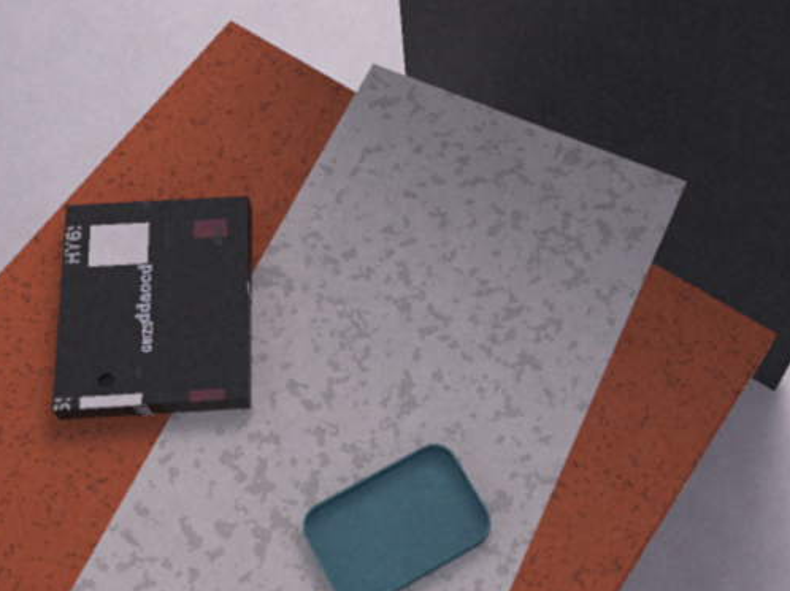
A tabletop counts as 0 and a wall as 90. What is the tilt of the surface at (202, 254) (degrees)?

roughly 0°

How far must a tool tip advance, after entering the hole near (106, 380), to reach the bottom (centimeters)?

roughly 0.6 cm

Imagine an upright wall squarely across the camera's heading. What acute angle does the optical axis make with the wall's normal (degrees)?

roughly 64°

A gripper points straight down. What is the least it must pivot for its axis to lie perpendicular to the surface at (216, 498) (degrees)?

roughly 0°

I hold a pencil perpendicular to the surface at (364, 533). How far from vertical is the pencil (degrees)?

roughly 0°

